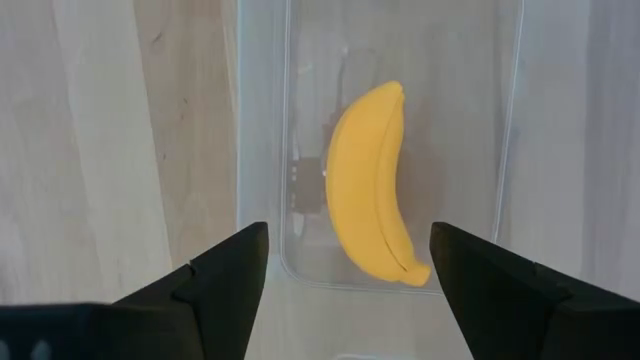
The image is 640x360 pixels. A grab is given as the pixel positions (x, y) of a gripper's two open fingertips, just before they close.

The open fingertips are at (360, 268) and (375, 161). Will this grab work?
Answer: No

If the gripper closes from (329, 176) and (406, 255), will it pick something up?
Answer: No

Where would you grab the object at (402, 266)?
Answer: [[308, 197], [414, 179]]

